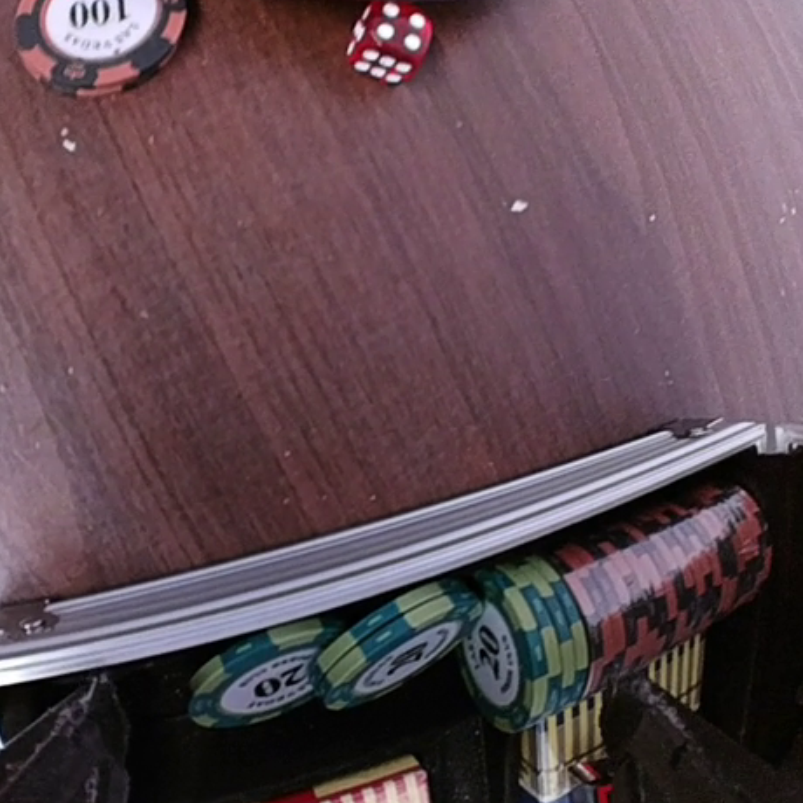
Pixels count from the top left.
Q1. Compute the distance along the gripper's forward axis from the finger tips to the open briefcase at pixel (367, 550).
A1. approximately 34mm

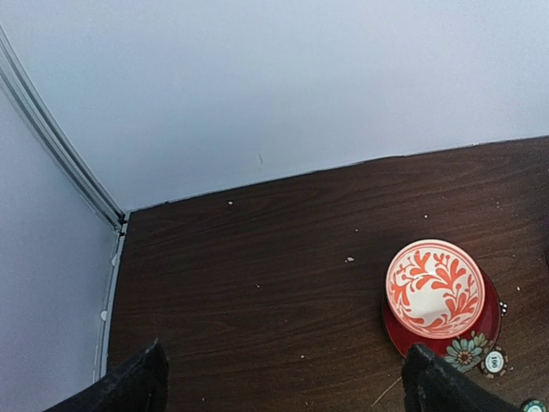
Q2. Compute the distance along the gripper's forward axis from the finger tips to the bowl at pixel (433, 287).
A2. approximately 183mm

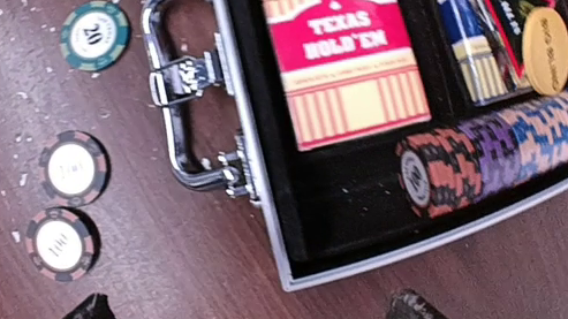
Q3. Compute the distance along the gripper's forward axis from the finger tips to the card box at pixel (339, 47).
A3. approximately 108mm

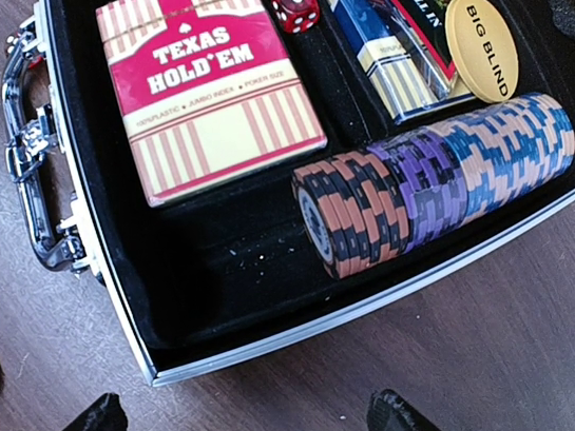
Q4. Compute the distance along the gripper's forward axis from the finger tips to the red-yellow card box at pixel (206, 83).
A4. approximately 67mm

